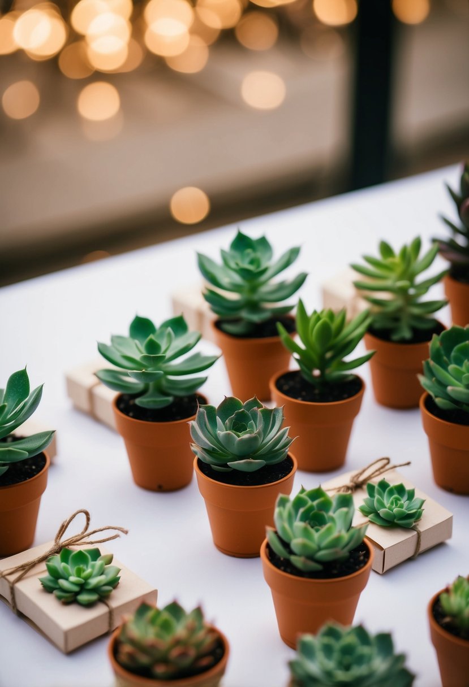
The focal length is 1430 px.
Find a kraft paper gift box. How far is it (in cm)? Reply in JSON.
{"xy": [398, 536], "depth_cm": 85.0}
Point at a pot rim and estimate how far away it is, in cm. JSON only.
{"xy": [318, 581], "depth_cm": 76.4}
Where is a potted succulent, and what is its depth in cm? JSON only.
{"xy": [155, 398], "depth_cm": 91.3}
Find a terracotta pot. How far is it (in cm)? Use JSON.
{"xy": [313, 598], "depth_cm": 76.9}
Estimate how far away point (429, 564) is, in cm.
85.7
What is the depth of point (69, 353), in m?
1.085
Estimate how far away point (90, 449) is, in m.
0.973
